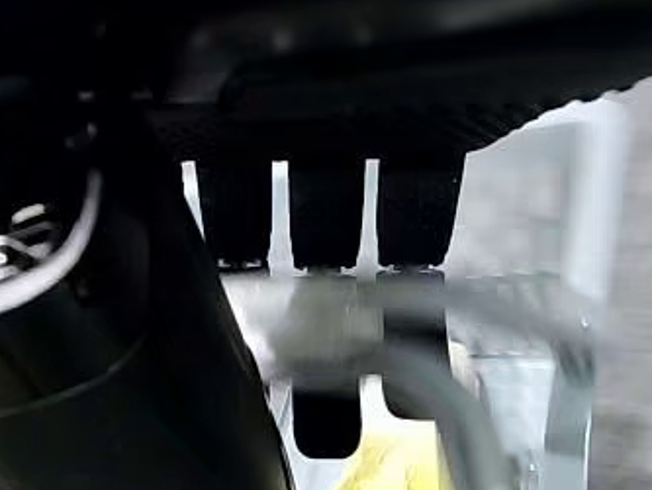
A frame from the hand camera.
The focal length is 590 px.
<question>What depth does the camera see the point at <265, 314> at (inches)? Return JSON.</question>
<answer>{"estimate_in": 4.3}</answer>
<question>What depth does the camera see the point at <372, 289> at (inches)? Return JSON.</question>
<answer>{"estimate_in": 4.4}</answer>
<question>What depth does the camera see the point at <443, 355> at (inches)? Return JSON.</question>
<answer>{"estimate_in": 4.4}</answer>
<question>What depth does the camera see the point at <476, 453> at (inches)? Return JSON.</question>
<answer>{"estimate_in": 5.2}</answer>
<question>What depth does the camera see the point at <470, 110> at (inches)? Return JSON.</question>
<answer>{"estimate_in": 2.7}</answer>
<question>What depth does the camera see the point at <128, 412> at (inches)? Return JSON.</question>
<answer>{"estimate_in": 2.2}</answer>
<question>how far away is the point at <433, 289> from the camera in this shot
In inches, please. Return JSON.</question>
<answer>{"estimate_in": 4.5}</answer>
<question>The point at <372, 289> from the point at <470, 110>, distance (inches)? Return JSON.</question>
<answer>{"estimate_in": 1.9}</answer>
